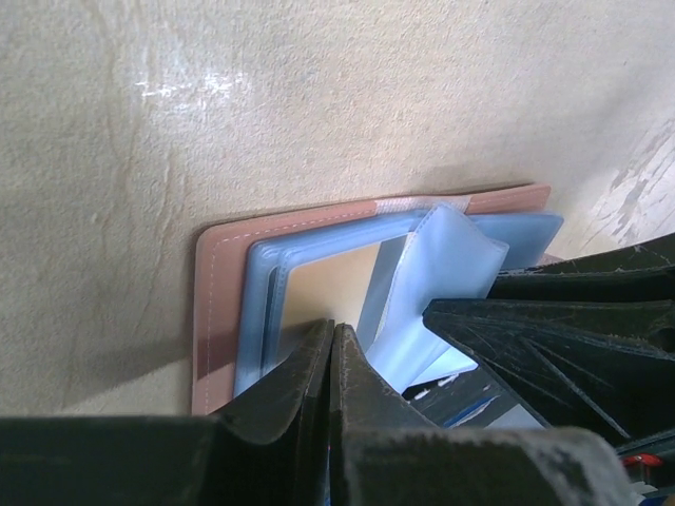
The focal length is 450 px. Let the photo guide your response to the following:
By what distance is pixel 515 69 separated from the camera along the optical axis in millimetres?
150

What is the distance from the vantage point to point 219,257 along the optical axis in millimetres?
120

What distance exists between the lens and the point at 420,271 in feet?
0.555

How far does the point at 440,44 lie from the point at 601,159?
15.5cm

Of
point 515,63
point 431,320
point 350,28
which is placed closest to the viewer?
point 350,28

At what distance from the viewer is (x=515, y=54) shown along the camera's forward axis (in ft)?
0.478

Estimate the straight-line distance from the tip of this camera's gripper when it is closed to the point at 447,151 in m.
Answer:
0.072

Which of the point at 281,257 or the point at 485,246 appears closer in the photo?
the point at 281,257

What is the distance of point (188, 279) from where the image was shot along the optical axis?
0.120 metres

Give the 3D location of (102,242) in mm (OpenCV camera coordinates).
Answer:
(-52, -2, 101)

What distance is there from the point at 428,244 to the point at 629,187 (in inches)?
7.73

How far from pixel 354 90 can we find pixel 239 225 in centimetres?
4.6

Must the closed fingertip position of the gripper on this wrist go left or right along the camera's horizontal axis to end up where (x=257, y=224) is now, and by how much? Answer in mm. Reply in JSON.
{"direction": "left", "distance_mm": 20}

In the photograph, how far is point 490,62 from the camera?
0.141 m

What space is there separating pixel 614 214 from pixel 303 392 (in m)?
0.287

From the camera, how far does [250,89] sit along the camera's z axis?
101mm

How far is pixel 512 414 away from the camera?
0.394 m

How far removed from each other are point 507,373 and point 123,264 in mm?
138

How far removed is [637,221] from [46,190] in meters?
0.379

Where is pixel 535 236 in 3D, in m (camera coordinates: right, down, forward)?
(0.090, -0.007, 0.201)

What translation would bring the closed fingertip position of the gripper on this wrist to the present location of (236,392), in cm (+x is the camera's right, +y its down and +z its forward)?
(-3.2, 2.1, 0.5)

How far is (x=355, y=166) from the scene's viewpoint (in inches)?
5.22

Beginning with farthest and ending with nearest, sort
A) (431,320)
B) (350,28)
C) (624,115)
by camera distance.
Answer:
1. (624,115)
2. (431,320)
3. (350,28)

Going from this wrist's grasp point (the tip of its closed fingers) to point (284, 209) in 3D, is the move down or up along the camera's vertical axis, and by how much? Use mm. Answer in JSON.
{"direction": "up", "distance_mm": 38}

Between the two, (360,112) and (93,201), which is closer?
(93,201)

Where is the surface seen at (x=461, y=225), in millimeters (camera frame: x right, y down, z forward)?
(45, -10, 162)

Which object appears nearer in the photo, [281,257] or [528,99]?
[281,257]
